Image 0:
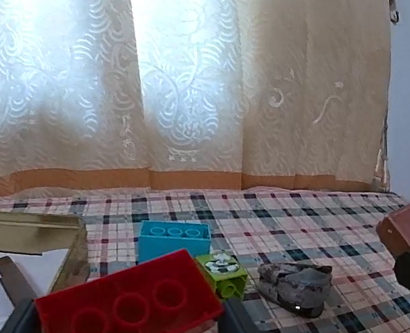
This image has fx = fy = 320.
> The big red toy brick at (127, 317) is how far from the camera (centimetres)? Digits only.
9.8
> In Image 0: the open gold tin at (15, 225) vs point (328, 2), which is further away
point (328, 2)
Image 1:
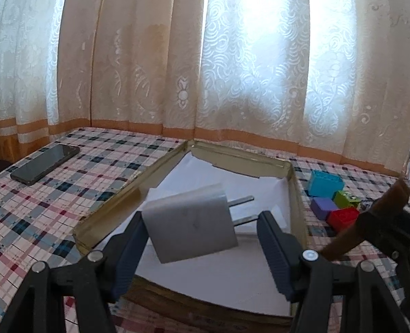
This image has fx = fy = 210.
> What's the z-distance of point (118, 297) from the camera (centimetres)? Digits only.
6.4
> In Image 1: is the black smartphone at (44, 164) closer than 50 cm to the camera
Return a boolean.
True
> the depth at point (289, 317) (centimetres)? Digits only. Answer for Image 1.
10.0
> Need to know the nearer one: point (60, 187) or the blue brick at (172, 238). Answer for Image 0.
blue brick at (172, 238)
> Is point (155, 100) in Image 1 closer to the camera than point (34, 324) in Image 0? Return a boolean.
False
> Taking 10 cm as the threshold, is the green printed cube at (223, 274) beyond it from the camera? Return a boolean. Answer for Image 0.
True
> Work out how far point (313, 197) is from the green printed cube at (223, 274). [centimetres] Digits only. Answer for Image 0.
32.6
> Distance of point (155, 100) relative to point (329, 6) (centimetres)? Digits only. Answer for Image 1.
52.2
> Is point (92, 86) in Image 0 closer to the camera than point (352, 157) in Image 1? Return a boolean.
True
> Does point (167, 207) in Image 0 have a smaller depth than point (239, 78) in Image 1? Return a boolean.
True
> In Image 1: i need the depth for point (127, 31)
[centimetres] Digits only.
41.8
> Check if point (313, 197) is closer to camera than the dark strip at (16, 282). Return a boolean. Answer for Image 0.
False
